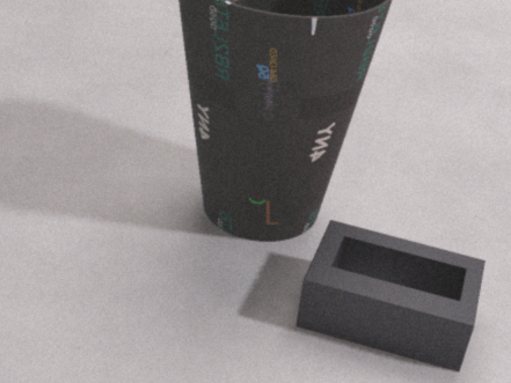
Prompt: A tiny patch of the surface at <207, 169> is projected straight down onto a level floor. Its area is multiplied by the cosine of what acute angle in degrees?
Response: 81

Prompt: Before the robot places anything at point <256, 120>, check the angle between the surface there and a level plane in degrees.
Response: 82

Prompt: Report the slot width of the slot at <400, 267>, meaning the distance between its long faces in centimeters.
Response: 2

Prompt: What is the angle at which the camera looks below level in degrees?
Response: 35

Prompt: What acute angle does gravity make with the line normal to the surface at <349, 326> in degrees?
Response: 90

